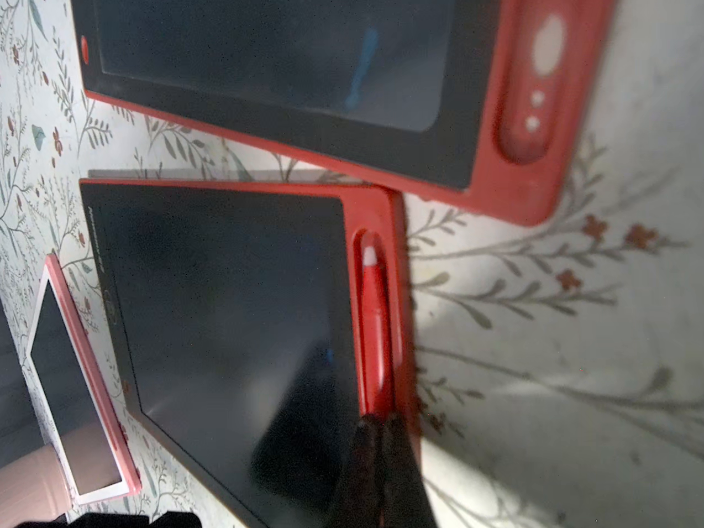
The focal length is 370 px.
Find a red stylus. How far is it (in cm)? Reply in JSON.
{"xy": [377, 373], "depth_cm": 9.3}
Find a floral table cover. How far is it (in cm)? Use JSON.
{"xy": [676, 352], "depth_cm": 6.0}
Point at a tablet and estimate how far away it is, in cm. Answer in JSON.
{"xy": [374, 37], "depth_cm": 7.8}
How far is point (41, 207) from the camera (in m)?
0.298
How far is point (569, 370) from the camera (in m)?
0.070
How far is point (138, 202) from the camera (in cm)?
16.8
